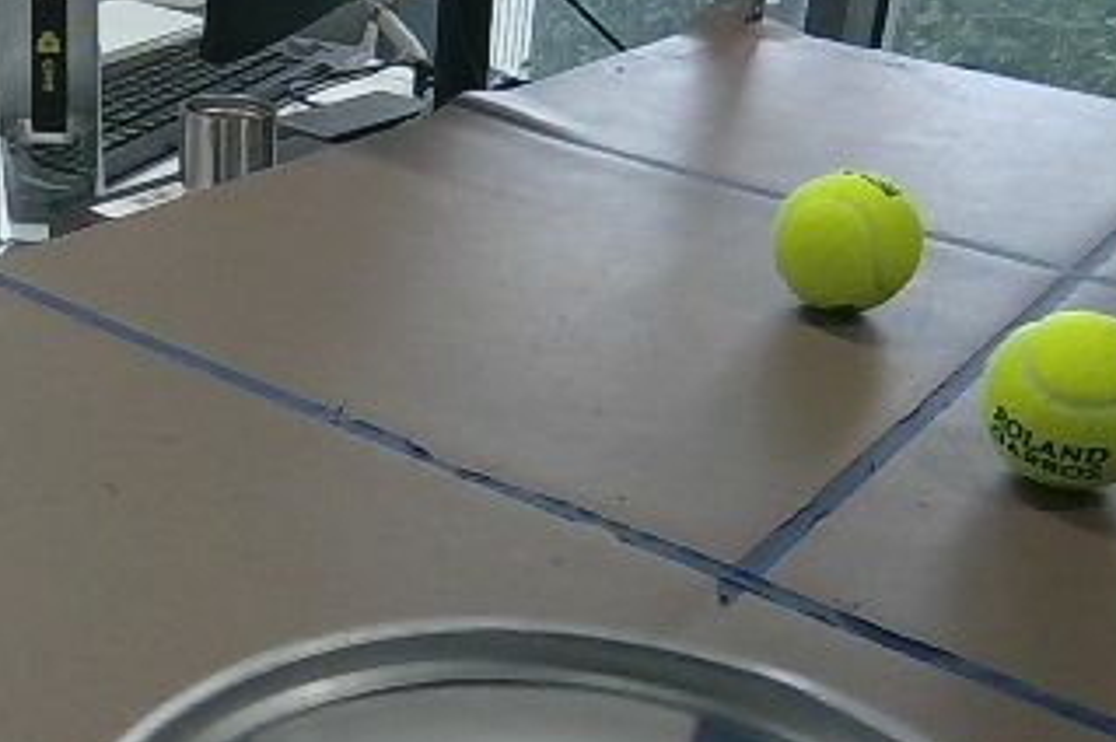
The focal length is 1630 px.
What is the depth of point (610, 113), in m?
1.065
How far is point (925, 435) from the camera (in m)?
0.663
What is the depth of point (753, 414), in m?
0.670
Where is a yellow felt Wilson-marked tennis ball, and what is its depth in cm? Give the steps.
Location: (1072, 383)
Endpoints: (1079, 313), (1079, 488)
Apparent size = 488 - 313 = 175 px
Real size ≈ 6.6 cm
Depth = focal length * real size / apparent size = 1630 * 6.6 / 175 = 61.5 cm
